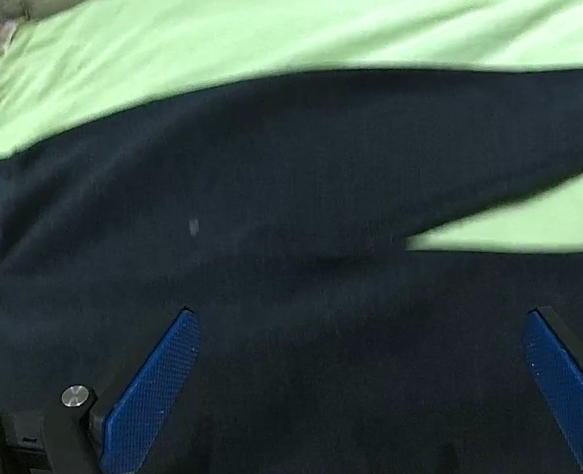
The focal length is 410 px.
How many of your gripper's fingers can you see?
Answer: Two fingers.
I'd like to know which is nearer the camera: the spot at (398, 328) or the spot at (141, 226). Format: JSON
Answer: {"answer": "spot at (398, 328)"}
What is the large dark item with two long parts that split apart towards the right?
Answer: It looks like a pair of dark pants laid out flat.
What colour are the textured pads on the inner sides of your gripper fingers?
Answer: The pads on my gripper fingers are blue.
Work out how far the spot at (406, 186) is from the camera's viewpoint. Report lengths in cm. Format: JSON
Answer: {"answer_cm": 24.1}
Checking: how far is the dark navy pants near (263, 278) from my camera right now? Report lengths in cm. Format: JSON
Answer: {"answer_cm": 22.3}
